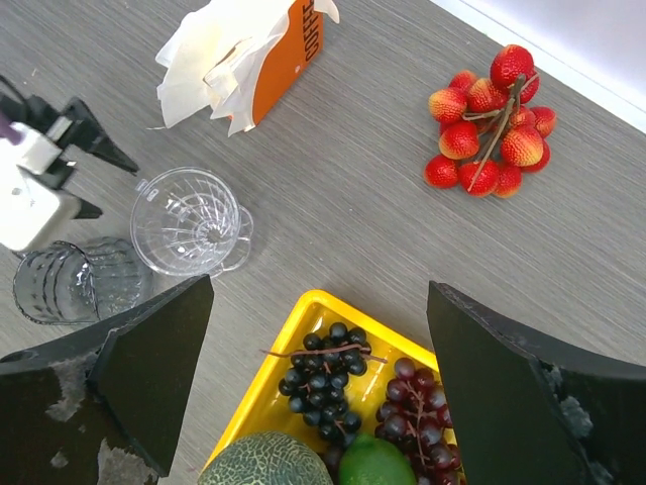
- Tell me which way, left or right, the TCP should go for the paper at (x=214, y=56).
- Left.
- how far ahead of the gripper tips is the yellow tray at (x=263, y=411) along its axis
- 4.1 centimetres.
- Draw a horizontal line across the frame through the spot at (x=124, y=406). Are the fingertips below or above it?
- Above.
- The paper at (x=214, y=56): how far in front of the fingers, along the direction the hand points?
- 28.5 centimetres.
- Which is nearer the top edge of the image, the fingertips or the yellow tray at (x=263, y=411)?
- The fingertips.
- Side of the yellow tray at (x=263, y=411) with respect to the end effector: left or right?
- Left.
